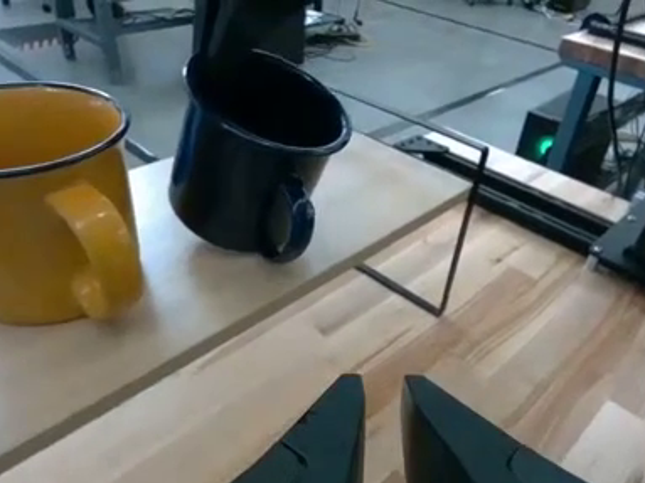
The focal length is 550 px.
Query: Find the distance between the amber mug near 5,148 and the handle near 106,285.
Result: Around 11.8 centimetres.
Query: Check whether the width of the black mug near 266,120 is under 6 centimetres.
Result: nope
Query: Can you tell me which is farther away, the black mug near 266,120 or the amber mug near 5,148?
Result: The black mug is deeper.
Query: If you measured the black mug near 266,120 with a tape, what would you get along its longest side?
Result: I'd say 12.8 centimetres.
